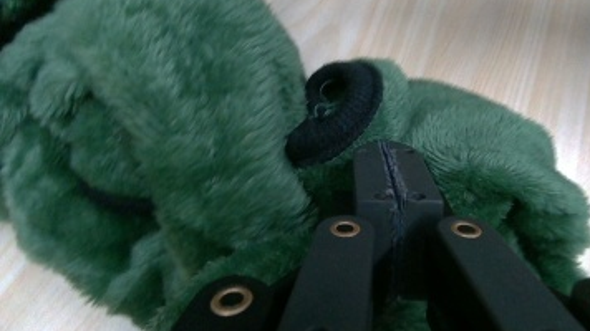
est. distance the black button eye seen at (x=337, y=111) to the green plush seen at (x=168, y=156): 4.4 cm
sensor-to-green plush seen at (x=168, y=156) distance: 8.8 cm
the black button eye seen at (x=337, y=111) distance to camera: 9.7 cm
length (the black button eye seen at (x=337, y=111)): 2.8 cm
